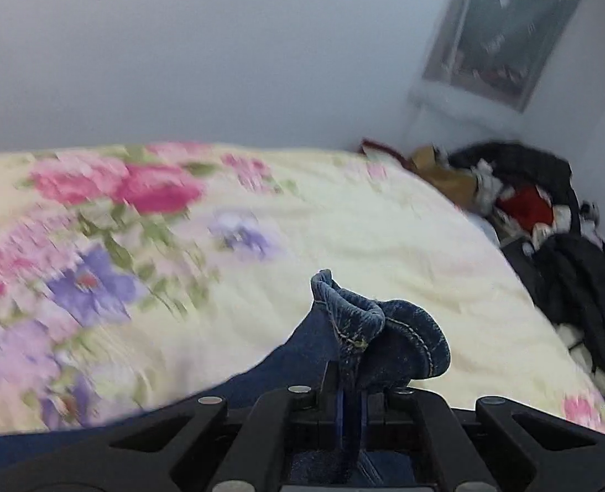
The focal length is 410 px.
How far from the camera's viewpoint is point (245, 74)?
1.568 meters

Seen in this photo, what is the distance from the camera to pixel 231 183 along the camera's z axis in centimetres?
57.4

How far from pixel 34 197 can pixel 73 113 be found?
1168 millimetres

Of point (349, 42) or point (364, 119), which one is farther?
point (364, 119)

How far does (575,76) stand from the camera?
207.4 centimetres

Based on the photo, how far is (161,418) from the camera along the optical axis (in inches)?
3.31

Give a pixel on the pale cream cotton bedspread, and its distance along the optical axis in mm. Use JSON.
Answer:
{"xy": [381, 248], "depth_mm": 532}

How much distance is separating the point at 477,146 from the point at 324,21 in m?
1.131

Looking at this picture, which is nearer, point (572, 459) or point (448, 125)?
point (572, 459)

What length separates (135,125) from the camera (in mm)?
1526

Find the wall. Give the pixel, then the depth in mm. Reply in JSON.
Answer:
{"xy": [186, 15], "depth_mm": 1334}

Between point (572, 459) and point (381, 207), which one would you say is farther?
point (381, 207)

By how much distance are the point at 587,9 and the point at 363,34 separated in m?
1.536

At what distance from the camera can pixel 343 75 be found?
5.636 ft

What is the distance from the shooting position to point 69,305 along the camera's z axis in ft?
1.191

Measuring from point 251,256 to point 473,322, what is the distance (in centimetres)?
27.3

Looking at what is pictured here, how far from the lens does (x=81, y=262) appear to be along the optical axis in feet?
1.339

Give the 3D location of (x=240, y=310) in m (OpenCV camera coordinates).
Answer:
(-0.063, 0.064, 0.409)

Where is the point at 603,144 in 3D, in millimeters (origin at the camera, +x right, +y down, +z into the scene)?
(2114, -781, 2325)
